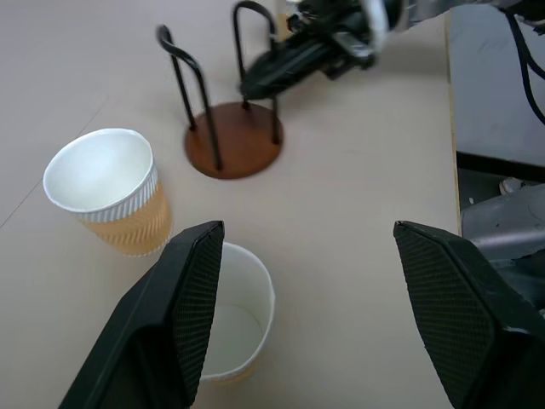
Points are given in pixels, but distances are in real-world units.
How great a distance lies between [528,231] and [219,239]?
0.464 metres

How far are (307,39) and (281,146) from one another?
109 mm

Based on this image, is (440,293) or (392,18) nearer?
(440,293)

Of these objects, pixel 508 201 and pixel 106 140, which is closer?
pixel 106 140

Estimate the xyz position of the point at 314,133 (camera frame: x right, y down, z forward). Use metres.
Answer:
(0.045, -0.079, 0.357)

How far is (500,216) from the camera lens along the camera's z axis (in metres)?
0.447

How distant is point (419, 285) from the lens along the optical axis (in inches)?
3.54

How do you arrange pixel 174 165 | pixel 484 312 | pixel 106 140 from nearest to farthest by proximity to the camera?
pixel 484 312, pixel 106 140, pixel 174 165

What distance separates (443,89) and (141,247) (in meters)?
0.376

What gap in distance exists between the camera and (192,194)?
0.323 metres

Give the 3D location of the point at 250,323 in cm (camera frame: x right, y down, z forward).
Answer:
(-1.6, 8.5, 24.4)

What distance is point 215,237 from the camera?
0.310ft

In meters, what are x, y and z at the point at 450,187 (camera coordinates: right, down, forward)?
(0.172, -0.019, 0.321)

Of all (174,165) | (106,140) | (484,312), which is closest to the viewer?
(484,312)

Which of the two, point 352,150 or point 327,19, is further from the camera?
point 352,150

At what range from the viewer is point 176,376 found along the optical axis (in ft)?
0.218

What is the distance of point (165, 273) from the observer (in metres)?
0.069

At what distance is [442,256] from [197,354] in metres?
0.060

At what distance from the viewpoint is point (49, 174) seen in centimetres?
22.6

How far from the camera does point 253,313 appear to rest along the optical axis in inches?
9.59

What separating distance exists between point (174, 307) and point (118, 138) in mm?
220

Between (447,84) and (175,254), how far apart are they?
0.428 metres

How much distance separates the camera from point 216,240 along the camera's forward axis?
9.7 cm
